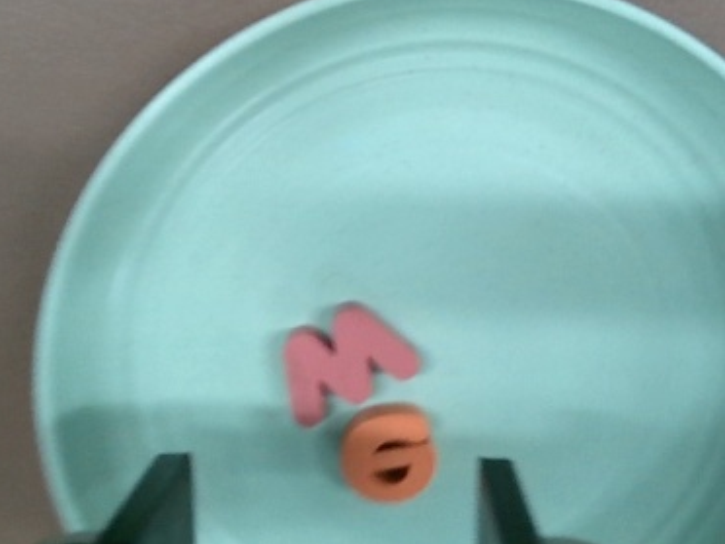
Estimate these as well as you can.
**depth of the green plate at (455, 141)
(in millimetres) Roughly is fine. Reply in plain English.**
From the viewpoint of this photo, the green plate at (455, 141) is 187 mm away.

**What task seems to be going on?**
The gripper seems to be picking up or placing toy letters on a plate.

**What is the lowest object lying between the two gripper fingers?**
It is an orange letter "e".

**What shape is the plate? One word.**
Round

**Quick check: how far is the green plate at (455, 141) from the point at (490, 108)? (in millimetres) Roughly is fine. Reply in plain English.**
The green plate at (455, 141) and the point at (490, 108) are 12 mm apart.

